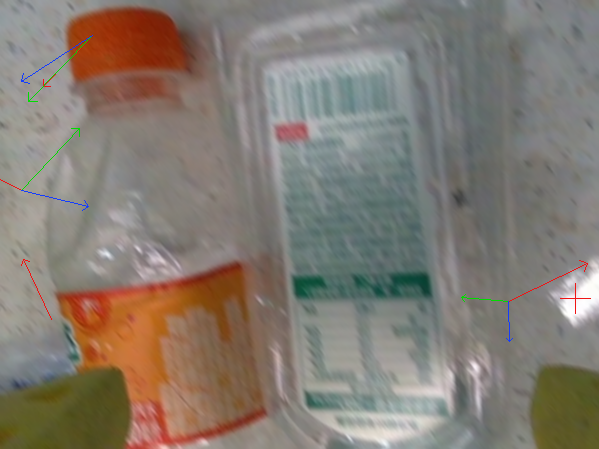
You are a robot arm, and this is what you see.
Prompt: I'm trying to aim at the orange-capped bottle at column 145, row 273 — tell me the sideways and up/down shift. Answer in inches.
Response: left: 1.7 and up: 0.0

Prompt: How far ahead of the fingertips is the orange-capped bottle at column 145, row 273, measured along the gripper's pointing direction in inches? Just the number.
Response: 1.4

